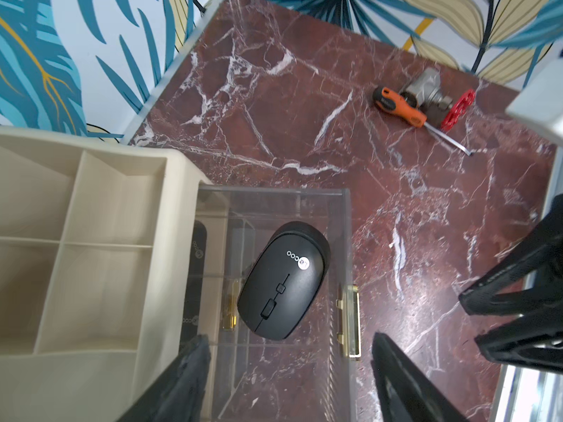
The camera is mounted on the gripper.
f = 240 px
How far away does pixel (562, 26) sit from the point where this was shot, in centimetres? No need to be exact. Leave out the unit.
36

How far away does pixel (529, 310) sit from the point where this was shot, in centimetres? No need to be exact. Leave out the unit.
13

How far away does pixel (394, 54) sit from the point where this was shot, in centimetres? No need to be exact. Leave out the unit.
46

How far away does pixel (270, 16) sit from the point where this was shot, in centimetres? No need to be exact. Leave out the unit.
51

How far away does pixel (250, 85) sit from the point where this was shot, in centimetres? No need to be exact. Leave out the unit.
47

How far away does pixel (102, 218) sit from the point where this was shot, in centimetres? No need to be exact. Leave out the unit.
16

